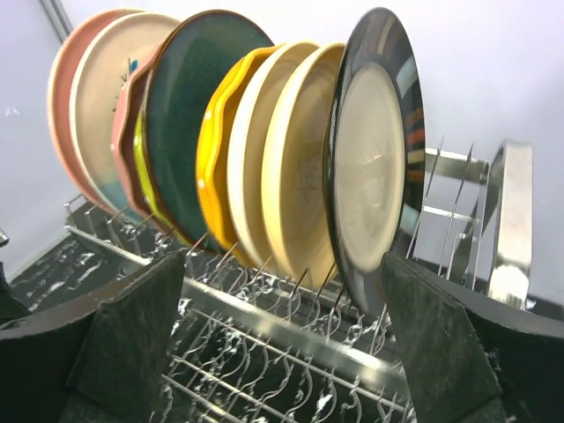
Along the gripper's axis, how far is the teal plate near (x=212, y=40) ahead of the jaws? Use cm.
Roughly 21 cm.
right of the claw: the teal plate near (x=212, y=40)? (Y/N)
N
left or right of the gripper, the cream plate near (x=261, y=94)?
The answer is left.
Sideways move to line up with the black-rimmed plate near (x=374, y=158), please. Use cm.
7 cm to the right or so.
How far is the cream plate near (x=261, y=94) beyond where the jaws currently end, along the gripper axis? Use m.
Approx. 0.12 m.
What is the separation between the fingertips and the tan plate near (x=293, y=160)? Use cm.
10 cm from the fingertips.
